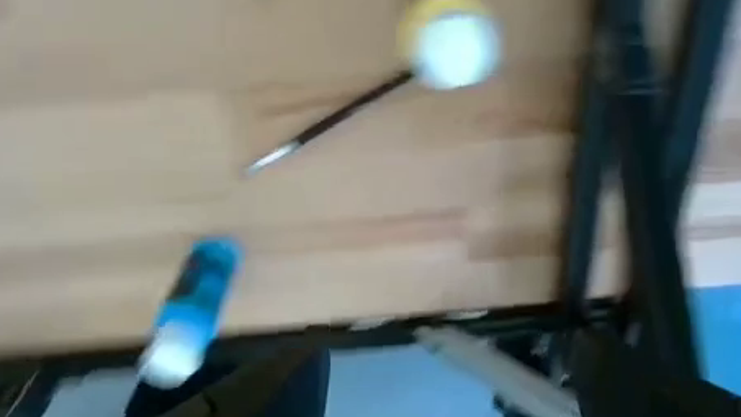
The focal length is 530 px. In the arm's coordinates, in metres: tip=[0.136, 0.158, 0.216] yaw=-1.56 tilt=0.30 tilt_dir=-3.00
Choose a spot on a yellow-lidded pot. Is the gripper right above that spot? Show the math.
Yellow-lidded pot: pixel (449, 43)
Spot straight below the gripper: (410, 40)
Offset right in the image ≈ 0.011 m
Offset up in the image ≈ 0.023 m
Image right, in the arm's axes = (cos(yaw), sin(yaw)) = (cos(-1.56), sin(-1.56)) = (0.011, -1.000)
Image up, in the arm's axes = (-sin(yaw), cos(yaw)) = (1.000, 0.011)
Move = offset right * image right + offset up * image up = 0.011 * (0.011, -1.000) + 0.023 * (1.000, 0.011) = (0.023, -0.011) m
New position = tip + move = (0.136, 0.158) + (0.023, -0.011) = (0.159, 0.147) m
Distance to move = sqrt(0.023^2 + (-0.011)^2) = 0.025 m
Lined up (within 0.02 m)? 0.025 >= 0.02, so no
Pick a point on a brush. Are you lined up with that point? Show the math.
Brush: pixel (336, 116)
Spot straight below the gripper: (410, 40)
Offset right in the image ≈ -0.043 m
Offset up in the image ≈ -0.042 m
Image right, in the arm's axes = (cos(yaw), sin(yaw)) = (cos(-1.56), sin(-1.56)) = (0.011, -1.000)
Image up, in the arm's axes = (-sin(yaw), cos(yaw)) = (1.000, 0.011)
Move = offset right * image right + offset up * image up = -0.043 * (0.011, -1.000) + (-0.042) * (1.000, 0.011) = (-0.042, 0.043) m
New position = tip + move = (0.136, 0.158) + (-0.042, 0.043) = (0.094, 0.201) m
Distance to move = sqrt((-0.042)^2 + 0.043^2) = 0.060 m
Lined up (within 0.02 m)? 0.060 >= 0.02, so no
